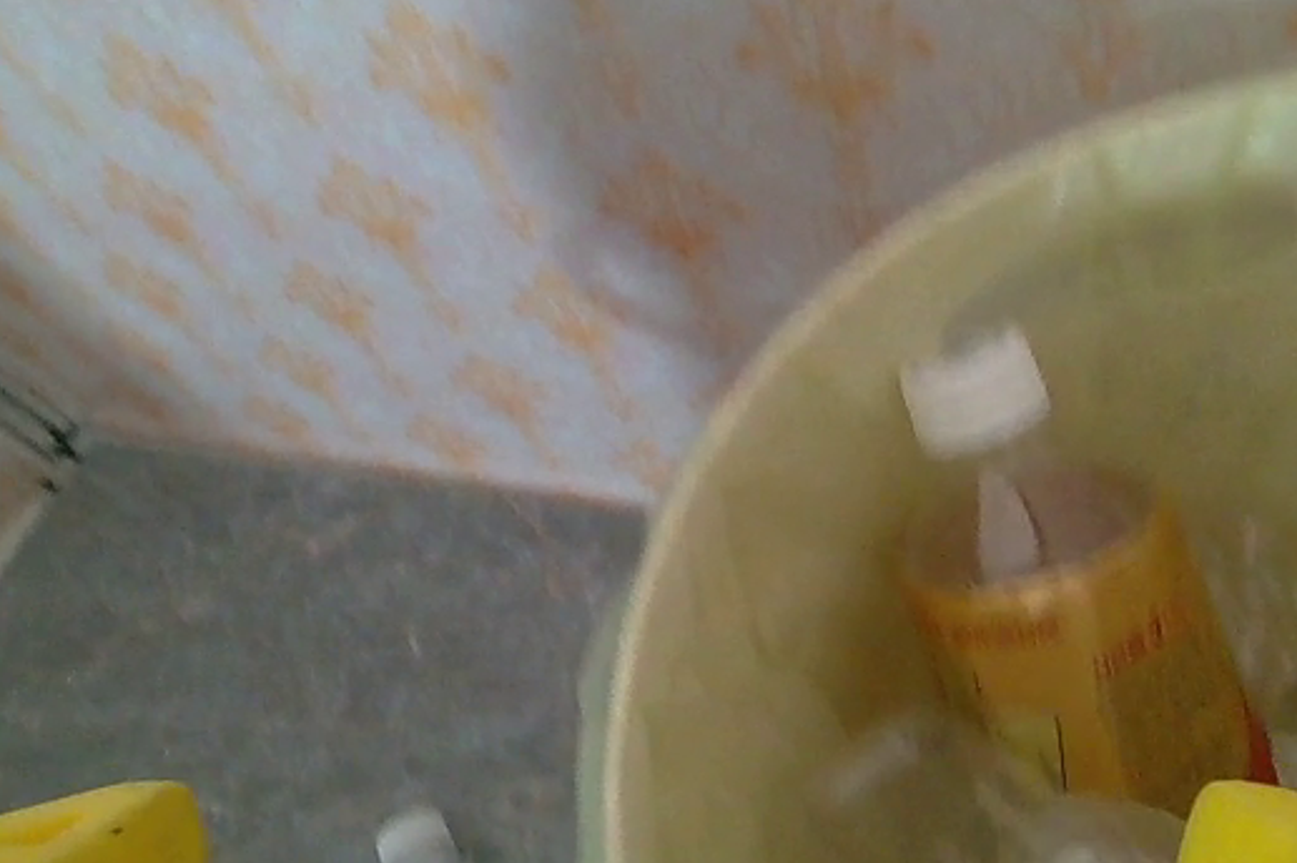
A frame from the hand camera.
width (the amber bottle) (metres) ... 0.06
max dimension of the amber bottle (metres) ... 0.11
